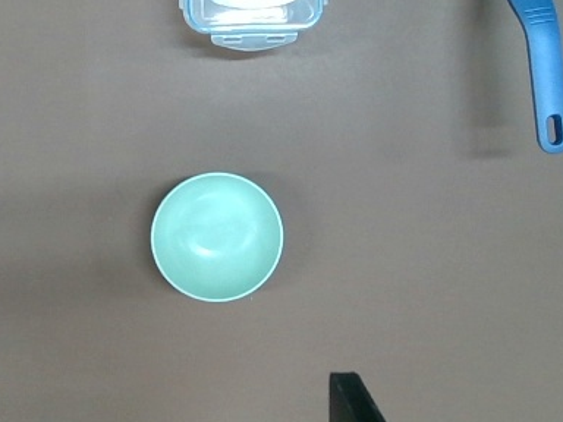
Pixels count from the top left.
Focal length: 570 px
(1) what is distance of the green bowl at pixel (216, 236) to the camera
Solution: 625 millimetres
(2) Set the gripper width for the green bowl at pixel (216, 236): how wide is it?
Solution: 139 millimetres
